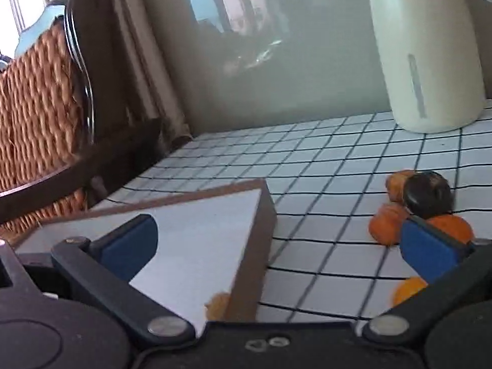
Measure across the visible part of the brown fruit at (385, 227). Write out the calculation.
Physical size: about 3.4 cm
Edges: (380, 244), (395, 203)
Size in pixels = sqrt((395 - 380)^2 + (244 - 203)^2) = 44 px
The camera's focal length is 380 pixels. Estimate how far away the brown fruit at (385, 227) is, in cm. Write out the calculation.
Depth = focal length * physical size / size in pixels = 380 * 3.4 / 44 = 29.4 cm
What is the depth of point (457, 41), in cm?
40.2
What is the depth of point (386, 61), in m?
0.45
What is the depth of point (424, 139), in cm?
44.0
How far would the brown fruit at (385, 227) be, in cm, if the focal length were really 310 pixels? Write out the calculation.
Depth = focal length * physical size / size in pixels = 310 * 3.4 / 44 = 24.0 cm
